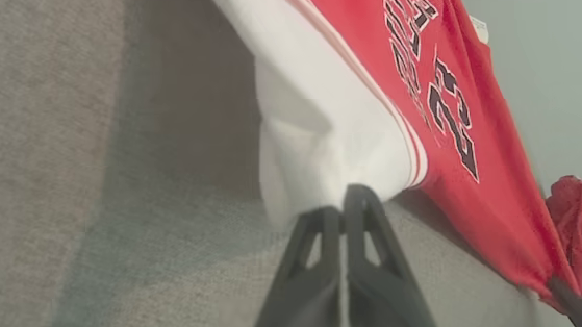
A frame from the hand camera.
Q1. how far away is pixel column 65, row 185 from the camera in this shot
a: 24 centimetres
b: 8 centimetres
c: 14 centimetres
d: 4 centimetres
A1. c

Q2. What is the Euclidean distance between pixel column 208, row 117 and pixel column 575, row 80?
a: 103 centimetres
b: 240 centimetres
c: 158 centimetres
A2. a

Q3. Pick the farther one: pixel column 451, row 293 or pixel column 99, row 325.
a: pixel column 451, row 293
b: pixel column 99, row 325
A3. a

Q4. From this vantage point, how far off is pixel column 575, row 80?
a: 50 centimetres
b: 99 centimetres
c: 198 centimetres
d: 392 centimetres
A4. b

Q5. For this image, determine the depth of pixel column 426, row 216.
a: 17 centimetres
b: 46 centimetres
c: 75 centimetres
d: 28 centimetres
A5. d

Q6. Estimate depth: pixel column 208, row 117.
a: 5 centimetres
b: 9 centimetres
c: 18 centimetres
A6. c

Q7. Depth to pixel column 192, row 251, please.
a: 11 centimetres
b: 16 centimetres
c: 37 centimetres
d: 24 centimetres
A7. b

